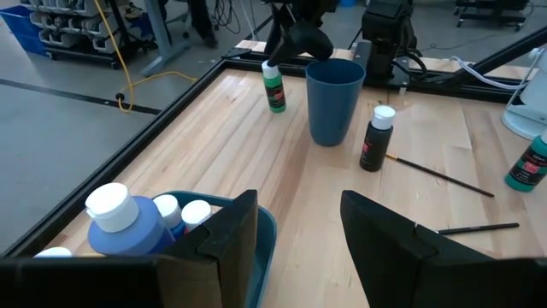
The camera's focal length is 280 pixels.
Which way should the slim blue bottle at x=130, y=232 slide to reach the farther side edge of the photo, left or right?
right
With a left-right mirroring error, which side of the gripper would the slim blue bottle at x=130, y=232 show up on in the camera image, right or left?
right
